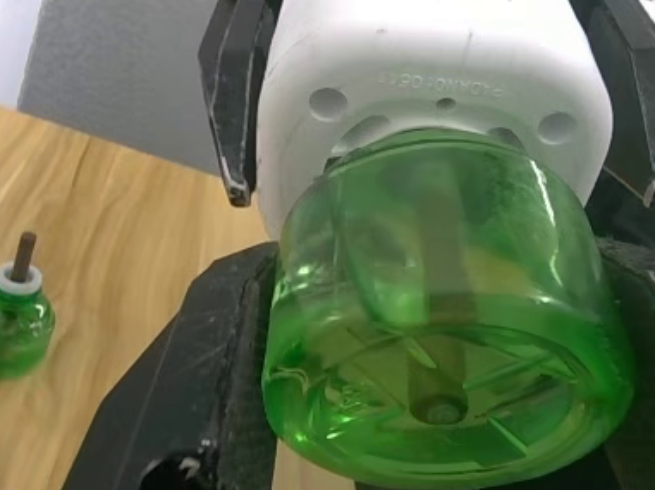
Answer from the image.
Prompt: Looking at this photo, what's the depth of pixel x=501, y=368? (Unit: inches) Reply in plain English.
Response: Approximately 2.9 inches.

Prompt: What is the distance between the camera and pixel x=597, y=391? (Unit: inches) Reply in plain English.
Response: The depth is 2.9 inches.

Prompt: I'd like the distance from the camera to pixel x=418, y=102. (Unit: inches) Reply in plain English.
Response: Somewhere near 3.6 inches.

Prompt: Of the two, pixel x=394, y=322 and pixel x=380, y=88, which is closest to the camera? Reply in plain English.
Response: Pixel x=394, y=322, it seems.

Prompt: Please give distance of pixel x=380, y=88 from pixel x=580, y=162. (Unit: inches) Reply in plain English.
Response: Estimated: 1.3 inches.

